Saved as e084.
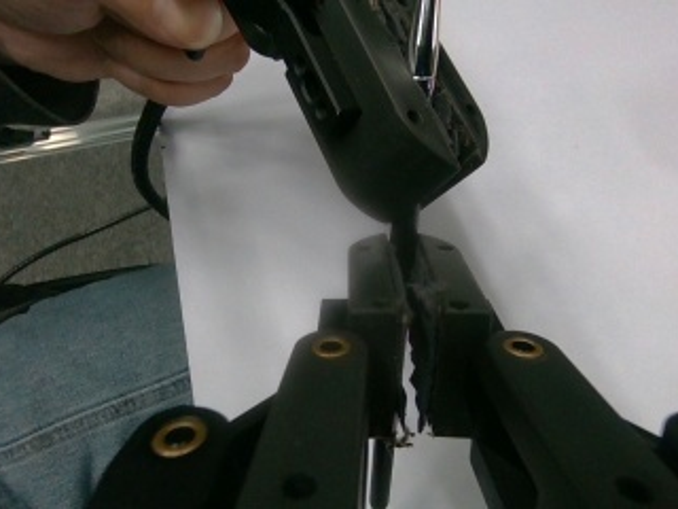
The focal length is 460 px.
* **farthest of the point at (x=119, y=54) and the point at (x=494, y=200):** the point at (x=494, y=200)
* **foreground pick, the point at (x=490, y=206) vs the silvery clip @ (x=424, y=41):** the silvery clip @ (x=424, y=41)
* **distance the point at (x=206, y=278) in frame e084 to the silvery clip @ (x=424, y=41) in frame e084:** 0.141 m
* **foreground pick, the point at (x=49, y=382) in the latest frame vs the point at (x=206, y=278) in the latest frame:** the point at (x=206, y=278) in the latest frame
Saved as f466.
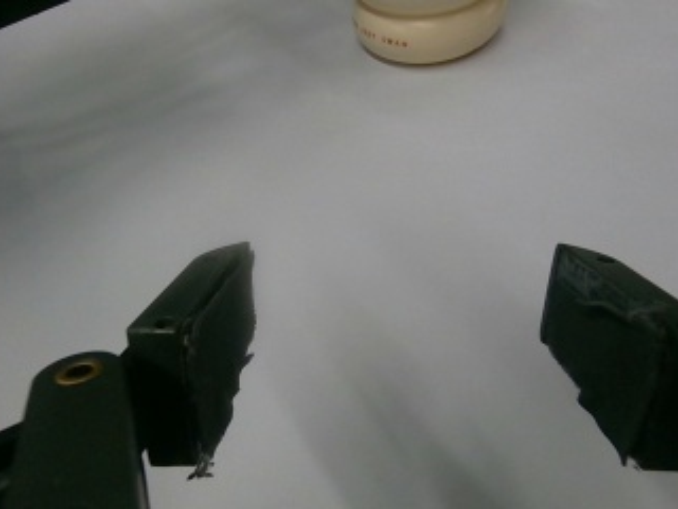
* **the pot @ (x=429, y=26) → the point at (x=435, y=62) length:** 0.029 m
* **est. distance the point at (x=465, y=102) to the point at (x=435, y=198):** 0.078 m
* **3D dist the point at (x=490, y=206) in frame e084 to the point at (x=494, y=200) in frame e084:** 0.005 m
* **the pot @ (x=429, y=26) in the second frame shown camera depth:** 0.274 m
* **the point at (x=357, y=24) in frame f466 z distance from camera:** 0.306 m
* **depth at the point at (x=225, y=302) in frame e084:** 0.203 m
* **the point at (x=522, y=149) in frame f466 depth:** 0.241 m
